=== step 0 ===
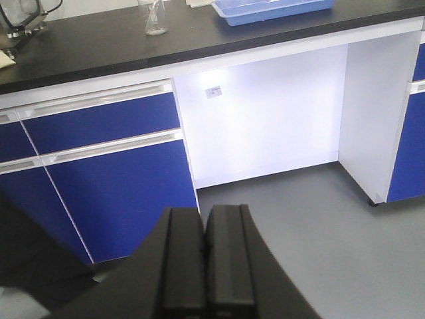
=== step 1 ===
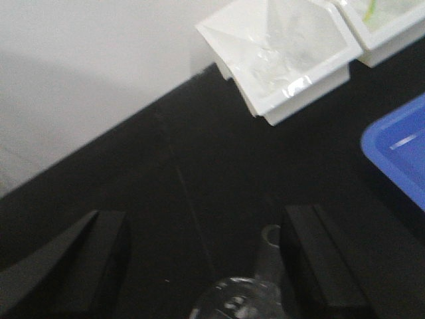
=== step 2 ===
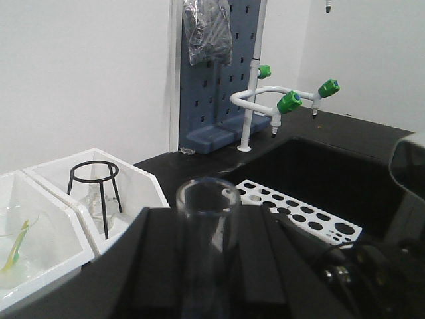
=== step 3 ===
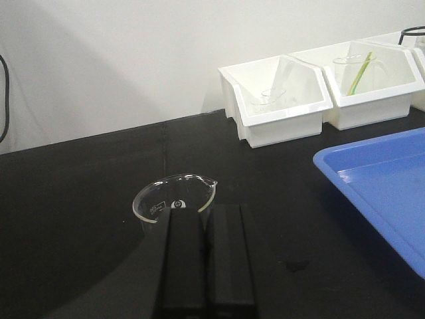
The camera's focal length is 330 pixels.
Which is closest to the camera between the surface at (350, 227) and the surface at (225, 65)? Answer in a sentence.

The surface at (350, 227) is in front.

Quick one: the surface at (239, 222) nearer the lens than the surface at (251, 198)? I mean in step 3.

yep

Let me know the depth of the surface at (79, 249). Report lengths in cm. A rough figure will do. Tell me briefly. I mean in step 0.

Maybe 107 cm.

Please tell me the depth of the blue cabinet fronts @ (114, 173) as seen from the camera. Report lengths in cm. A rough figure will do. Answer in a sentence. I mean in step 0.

I'd say 93 cm.

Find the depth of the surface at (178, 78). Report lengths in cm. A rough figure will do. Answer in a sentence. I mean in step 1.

I'd say 69 cm.

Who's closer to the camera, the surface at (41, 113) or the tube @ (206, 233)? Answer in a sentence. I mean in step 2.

The tube @ (206, 233) is nearer the lens.

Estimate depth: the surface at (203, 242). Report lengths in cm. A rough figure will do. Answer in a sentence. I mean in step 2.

The surface at (203, 242) sits about 10 cm away.

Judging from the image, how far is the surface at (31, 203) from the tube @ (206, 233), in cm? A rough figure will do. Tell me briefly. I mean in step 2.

54 cm

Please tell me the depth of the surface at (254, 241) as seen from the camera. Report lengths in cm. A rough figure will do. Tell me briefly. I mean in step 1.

Approximately 40 cm.

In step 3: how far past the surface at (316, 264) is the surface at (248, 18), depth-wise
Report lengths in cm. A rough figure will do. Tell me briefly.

Just about 42 cm.

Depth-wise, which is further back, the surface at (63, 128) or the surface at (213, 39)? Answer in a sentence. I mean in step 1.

The surface at (63, 128) is further.

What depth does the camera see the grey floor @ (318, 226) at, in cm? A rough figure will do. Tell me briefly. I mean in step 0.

Close to 121 cm.

